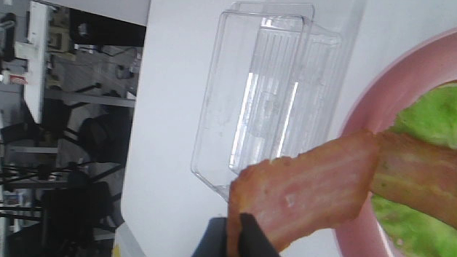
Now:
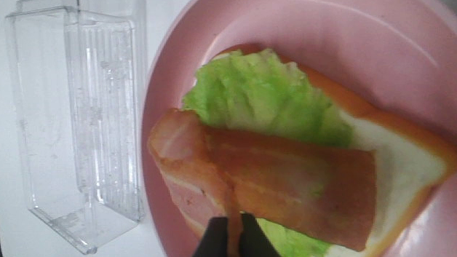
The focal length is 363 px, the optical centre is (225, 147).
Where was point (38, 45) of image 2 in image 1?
[231, 40]
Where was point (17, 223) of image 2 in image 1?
[149, 181]
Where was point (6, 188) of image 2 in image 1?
[149, 150]
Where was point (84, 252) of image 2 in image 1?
hidden
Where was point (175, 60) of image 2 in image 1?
[397, 78]
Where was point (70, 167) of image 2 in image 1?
[227, 146]
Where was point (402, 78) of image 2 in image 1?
out of view
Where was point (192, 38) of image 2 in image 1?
[422, 63]
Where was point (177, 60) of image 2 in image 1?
[399, 79]
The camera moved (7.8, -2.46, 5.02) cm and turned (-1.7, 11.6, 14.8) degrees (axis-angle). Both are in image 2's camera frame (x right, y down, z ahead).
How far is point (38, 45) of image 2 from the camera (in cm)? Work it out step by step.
In image 1: (231, 40)
Lens distortion: small
With the camera's turn undone = (231, 40) rotated by (1.7, -11.6, -14.8) degrees = (127, 37)
Shift in x = 127 - 38 = 89 px
Pixels from centre = 127 - 225 = -98 px
Depth = (focal length * move right - pixels from centre * move ahead) / shift = (363 * 7.8 - (-98) * 5.02) / 89 = (2831.4 - (-491.96)) / 89 = 3323.36 / 89 = 37.3 cm
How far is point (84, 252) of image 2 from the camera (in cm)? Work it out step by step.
In image 1: hidden, so can't triangulate
Depth by eye: about 28.2 cm
